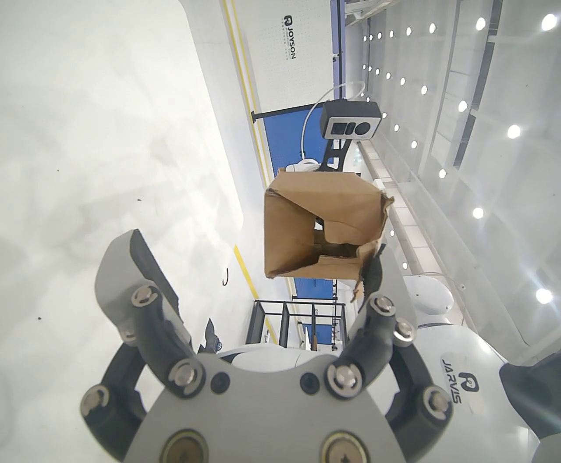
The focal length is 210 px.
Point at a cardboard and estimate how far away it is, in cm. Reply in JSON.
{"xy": [351, 206], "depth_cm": 13.2}
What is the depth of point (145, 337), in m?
0.064
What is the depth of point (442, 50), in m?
3.792
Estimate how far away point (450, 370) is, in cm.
34.3
